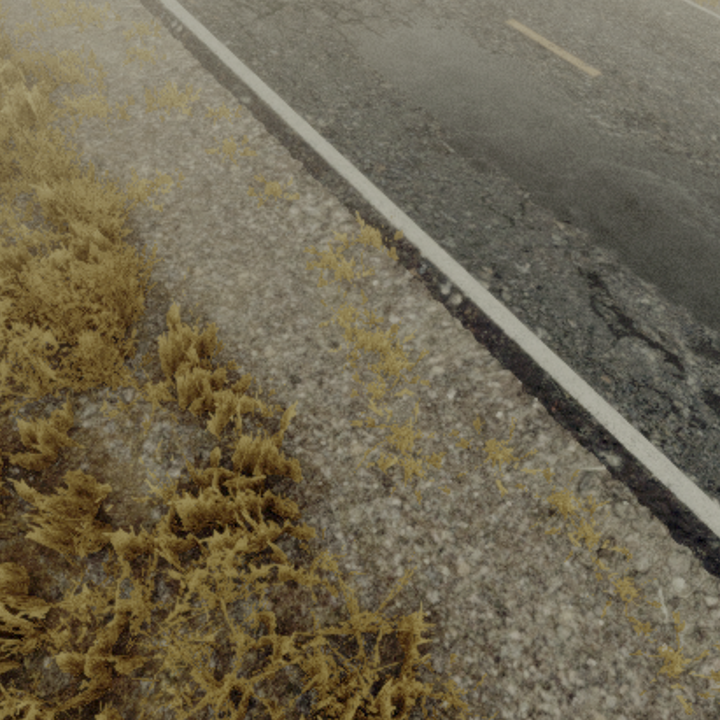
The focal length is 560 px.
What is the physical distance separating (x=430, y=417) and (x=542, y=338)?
3.69 ft

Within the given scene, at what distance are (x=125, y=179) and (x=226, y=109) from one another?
140cm

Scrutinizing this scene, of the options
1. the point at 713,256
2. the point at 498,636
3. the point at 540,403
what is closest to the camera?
the point at 498,636

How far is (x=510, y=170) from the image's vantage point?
551cm

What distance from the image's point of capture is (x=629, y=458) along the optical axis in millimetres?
3847

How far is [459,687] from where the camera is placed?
3.01 metres

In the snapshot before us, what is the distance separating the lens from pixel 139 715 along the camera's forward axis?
278 centimetres

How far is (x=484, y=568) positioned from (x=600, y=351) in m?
1.93

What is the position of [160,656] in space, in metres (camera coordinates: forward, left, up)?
(2.83, 1.03, -1.52)

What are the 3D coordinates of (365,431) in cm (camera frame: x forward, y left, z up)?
(387, -3, -50)

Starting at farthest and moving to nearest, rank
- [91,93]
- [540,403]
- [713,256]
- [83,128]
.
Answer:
[91,93], [83,128], [713,256], [540,403]

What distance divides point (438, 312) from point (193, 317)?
193 centimetres

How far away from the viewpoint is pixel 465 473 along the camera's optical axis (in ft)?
12.3

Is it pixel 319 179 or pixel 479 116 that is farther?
pixel 479 116

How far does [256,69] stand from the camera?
6.20 meters

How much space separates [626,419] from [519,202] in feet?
7.49

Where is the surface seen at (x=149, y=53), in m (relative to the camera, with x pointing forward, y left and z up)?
(6.29, 2.37, 3.45)

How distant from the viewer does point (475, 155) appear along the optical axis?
18.4 feet

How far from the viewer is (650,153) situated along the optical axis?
5.90m

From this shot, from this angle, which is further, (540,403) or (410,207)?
(410,207)

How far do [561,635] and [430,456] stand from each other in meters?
1.29

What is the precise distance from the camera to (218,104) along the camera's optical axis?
19.5ft

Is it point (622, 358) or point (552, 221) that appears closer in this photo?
point (622, 358)
